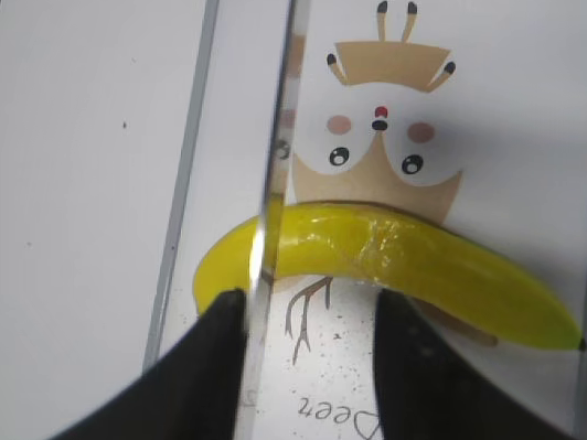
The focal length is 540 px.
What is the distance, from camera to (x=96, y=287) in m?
0.32

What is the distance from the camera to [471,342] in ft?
0.35

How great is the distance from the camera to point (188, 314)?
0.975 ft

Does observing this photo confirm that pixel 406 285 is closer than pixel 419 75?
Yes

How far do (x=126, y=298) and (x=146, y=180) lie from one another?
6.8 cm

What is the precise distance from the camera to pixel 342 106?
28.3cm

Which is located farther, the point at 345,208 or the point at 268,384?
the point at 268,384

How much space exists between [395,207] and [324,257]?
50 millimetres

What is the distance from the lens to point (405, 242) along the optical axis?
24.3cm

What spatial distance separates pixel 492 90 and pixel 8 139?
283 millimetres

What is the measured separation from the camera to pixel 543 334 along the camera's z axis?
0.769 feet

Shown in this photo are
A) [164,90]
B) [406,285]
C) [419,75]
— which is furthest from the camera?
[164,90]

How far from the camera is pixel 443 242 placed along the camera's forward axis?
0.24 metres

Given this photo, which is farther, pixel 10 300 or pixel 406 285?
pixel 10 300

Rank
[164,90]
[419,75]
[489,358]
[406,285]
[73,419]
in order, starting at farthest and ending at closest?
[164,90] → [419,75] → [406,285] → [489,358] → [73,419]

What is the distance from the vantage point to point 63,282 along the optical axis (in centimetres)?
32.1

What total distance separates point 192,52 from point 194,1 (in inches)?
1.19

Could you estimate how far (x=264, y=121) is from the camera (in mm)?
293

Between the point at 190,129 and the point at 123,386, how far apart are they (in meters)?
0.22

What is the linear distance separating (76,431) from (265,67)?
245 millimetres

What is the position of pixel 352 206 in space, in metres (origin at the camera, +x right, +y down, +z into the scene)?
(0.028, -0.006, 0.253)

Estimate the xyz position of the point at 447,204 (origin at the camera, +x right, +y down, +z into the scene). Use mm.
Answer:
(77, -8, 269)

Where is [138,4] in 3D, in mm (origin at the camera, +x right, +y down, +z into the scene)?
(-92, -128, 320)
